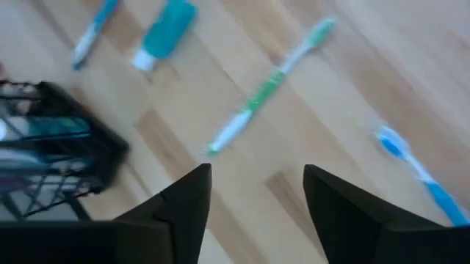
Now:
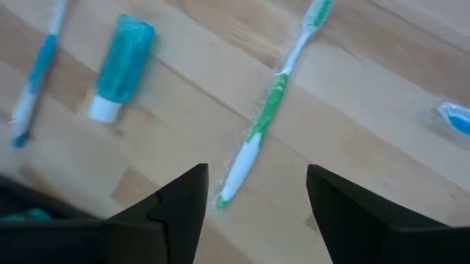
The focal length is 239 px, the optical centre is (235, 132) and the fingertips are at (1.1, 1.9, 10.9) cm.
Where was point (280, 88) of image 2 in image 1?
[276, 82]
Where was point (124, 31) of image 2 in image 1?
[172, 5]
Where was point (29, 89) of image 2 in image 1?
[93, 28]
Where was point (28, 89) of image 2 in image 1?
[92, 27]
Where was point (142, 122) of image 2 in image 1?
[169, 76]
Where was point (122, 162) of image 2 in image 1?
[146, 102]
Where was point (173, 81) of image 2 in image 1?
[200, 53]
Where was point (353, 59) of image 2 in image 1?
[334, 74]
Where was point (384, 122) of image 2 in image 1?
[340, 129]
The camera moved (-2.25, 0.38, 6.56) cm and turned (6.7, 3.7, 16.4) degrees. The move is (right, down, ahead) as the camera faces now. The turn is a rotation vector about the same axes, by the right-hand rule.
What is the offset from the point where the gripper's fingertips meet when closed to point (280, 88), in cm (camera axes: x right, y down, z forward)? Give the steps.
Same point in image 1: (276, 82)
Lens distortion: small
Without the rotation = (276, 82) rotated by (-6.7, -3.7, -16.4) degrees = (248, 103)
Shift in x = 248 − 280 = -32 px
Pixels from centre = 248 − 235 = 13 px
Depth = (focal length × move right − pixels from centre × move ahead) / shift = (239 × (-2.25) − 13 × 6.56) / (-32) = (-537.75 − 85.28) / (-32) = -623.03 / (-32) = 19.5 cm
Right of the camera = (x − centre x) × depth / focal length = (280 − 235) × 19.5 / 239 = 3.7 cm
Down from the camera = (y − centre y) × depth / focal length = (88 − 132) × 19.5 / 239 = -3.6 cm
Offset = (right, down, depth) − fingertips = (3.7, -3.6, 19.5) − (1.1, 1.9, 10.9) = (2.6, -5.5, 8.6) cm
Would closing now pinch that exact spot? no
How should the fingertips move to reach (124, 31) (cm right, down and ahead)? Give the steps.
Same point in image 1: (172, 5)
Lens distortion: small
Without the rotation = (172, 5) rotated by (-6.7, -3.7, -16.4) degrees = (130, 60)
Shift in y = 60 − 31 = 29 px
Pixels from centre = 60 − 132 = -72 px
Depth = (focal length × move down − pixels from centre × move ahead) / shift = (239 × 0.38 − (-72) × 6.56) / 29 = (90.82 − (-472.32)) / 29 = 563.14 / 29 = 19.4 cm
Right of the camera = (x − centre x) × depth / focal length = (124 − 235) × 19.4 / 239 = -9.0 cm
Down from the camera = (y − centre y) × depth / focal length = (31 − 132) × 19.4 / 239 = -8.2 cm
Offset = (right, down, depth) − fingertips = (-9.0, -8.2, 19.4) − (1.1, 1.9, 10.9) = (-10.1, -10.1, 8.5) cm
Would closing now pinch that exact spot? no
